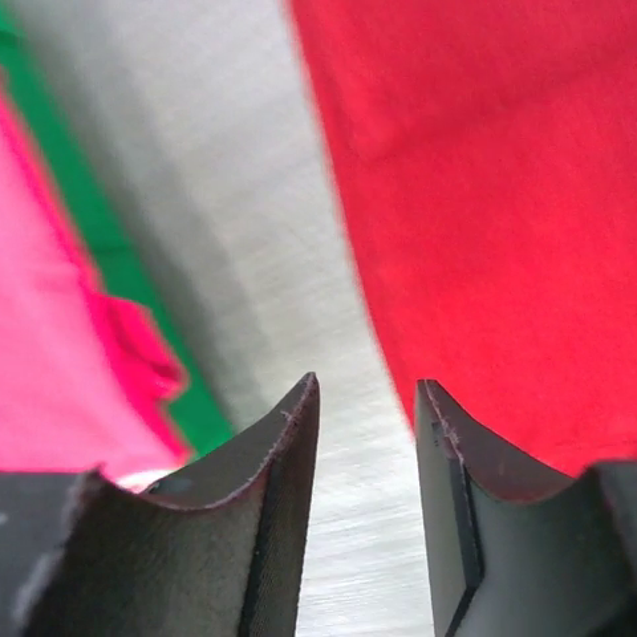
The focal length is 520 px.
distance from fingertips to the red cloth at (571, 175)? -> Estimated at 14.3 cm.
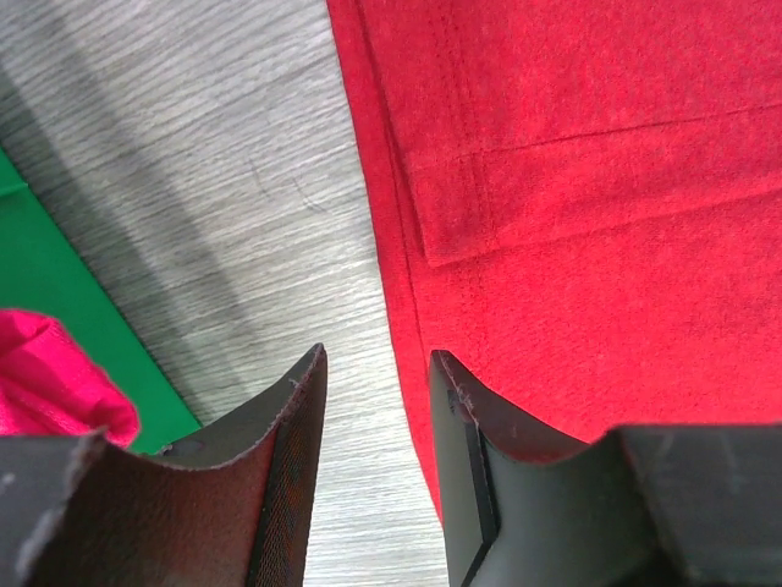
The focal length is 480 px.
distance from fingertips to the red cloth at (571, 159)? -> Estimated at 8.4 cm.
